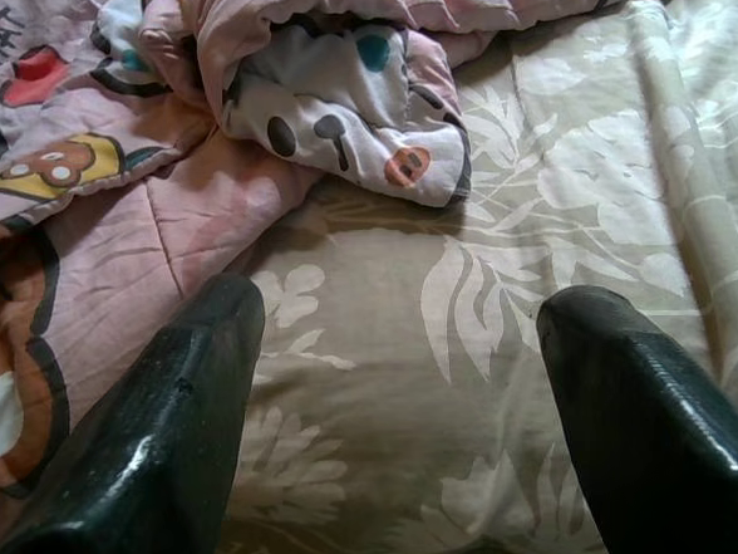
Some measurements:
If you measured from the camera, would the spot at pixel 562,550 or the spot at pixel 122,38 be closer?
The spot at pixel 562,550
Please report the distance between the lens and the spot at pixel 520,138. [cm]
35 centimetres
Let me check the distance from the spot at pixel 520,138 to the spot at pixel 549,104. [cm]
4 centimetres
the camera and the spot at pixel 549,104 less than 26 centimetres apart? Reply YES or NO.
NO
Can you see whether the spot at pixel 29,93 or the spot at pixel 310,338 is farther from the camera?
The spot at pixel 29,93
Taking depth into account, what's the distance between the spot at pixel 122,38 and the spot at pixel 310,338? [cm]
27 centimetres
